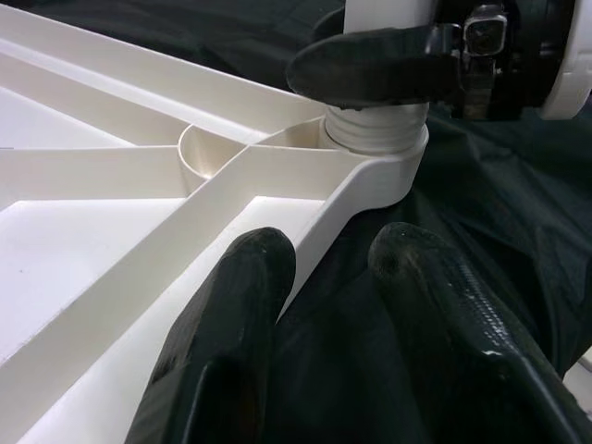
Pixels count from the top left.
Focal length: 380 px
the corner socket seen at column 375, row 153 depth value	16.9 centimeters
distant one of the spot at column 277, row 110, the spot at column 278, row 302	the spot at column 277, row 110
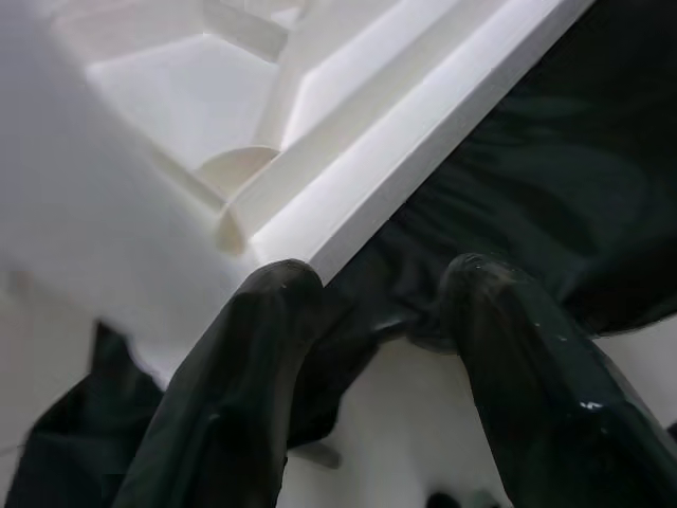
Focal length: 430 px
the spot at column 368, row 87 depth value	20.2 centimeters
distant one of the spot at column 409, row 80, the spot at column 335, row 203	the spot at column 409, row 80
